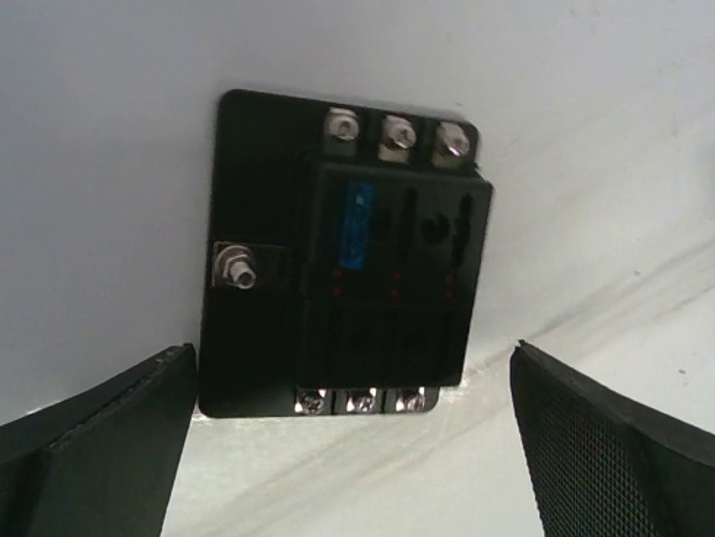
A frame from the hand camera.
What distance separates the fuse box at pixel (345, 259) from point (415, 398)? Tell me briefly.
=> About 5.2 cm.
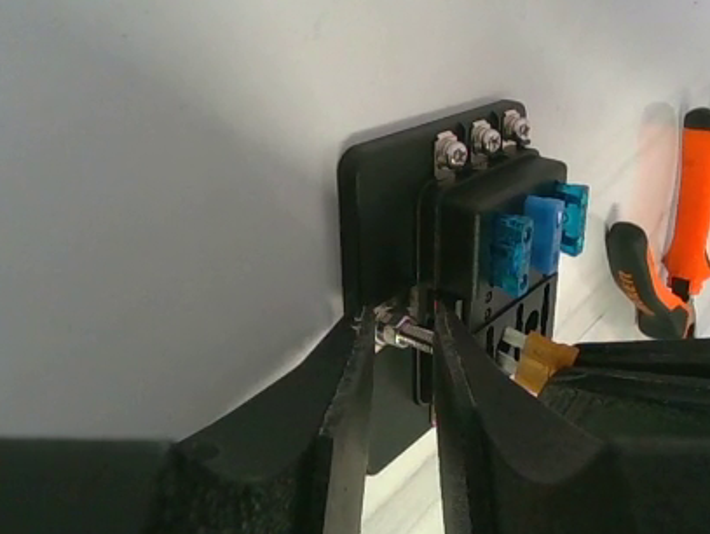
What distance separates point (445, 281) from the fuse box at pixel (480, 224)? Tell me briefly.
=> About 1.8 cm.
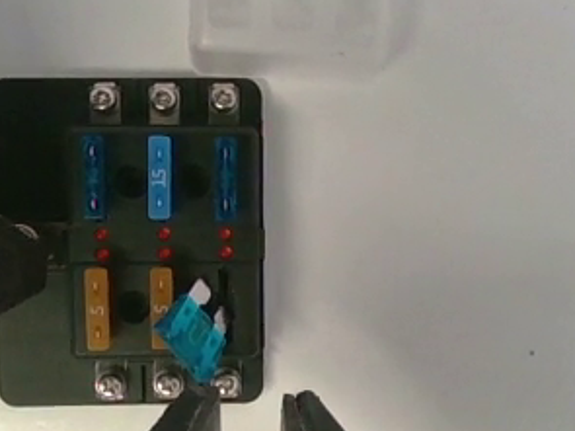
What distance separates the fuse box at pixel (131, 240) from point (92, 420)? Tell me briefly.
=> About 5.4 cm.
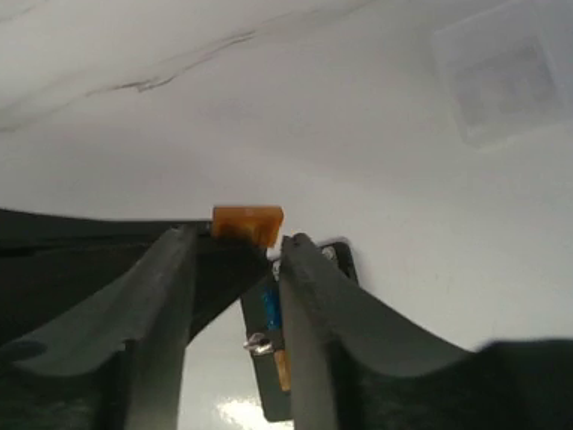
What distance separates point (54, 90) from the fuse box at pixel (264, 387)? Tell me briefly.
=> About 27.0 cm.
